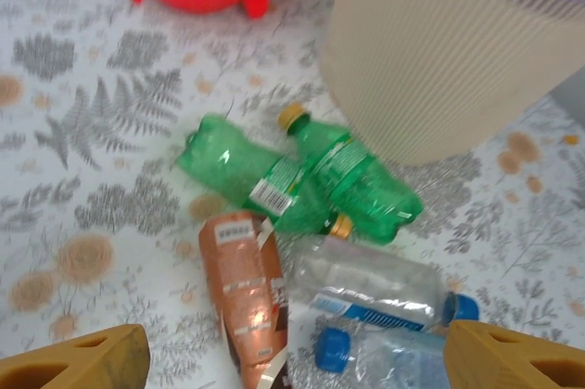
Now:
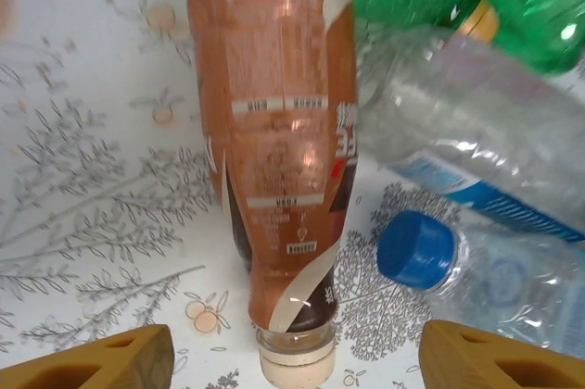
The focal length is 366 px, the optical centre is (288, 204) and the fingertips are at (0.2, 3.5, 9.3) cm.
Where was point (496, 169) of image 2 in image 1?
[355, 297]
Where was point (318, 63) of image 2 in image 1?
[258, 264]
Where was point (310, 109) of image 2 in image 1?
[257, 284]
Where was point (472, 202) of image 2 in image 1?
[358, 317]
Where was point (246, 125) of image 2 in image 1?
[230, 295]
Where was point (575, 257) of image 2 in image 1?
[413, 336]
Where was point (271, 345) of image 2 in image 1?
out of view
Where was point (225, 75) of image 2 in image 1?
[219, 275]
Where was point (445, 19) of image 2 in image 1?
[324, 227]
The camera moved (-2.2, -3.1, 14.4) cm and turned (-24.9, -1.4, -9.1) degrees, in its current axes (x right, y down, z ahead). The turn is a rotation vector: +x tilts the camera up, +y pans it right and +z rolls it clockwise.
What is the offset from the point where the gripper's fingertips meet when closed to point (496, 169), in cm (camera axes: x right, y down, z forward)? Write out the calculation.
In image 1: (355, 297)
Lens distortion: small
With the camera's turn undone = (355, 297) rotated by (24.9, 1.4, 9.1) degrees = (360, 146)
Parallax in x = 360 − 496 = -136 px
Pixels from centre = 360 − 288 = 72 px
Depth = (focal length × move right − pixels from centre × move ahead) / parallax = (366 × (-2.2) − 72 × 14.4) / (-136) = (-805.2 − 1036.8) / (-136) = -1842 / (-136) = 13.5 cm
Right of the camera = (x − centre x) × depth / focal length = (496 − 288) × 13.5 / 366 = 7.7 cm
Down from the camera = (y − centre y) × depth / focal length = (169 − 204) × 13.5 / 366 = -1.3 cm
From the fingertips = (right, down, depth) − fingertips = (7.7, -1.3, 13.5) − (0.2, 3.5, 9.3) = (7.5, -4.8, 4.2) cm
Between the fingers? no
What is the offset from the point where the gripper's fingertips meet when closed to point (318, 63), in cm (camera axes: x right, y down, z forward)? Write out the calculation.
In image 1: (258, 264)
Lens distortion: small
With the camera's turn undone = (258, 264) rotated by (24.9, 1.4, 9.1) degrees = (270, 98)
Parallax in x = 270 − 318 = -48 px
Pixels from centre = 270 − 288 = -18 px
Depth = (focal length × move right − pixels from centre × move ahead) / parallax = (366 × (-2.2) − (-18) × 14.4) / (-48) = (-805.2 − (-259.2)) / (-48) = -546 / (-48) = 11.4 cm
Right of the camera = (x − centre x) × depth / focal length = (318 − 288) × 11.4 / 366 = 0.9 cm
Down from the camera = (y − centre y) × depth / focal length = (63 − 204) × 11.4 / 366 = -4.4 cm
From the fingertips = (right, down, depth) − fingertips = (0.9, -4.4, 11.4) − (0.2, 3.5, 9.3) = (0.7, -7.9, 2.1) cm
Between the fingers? no
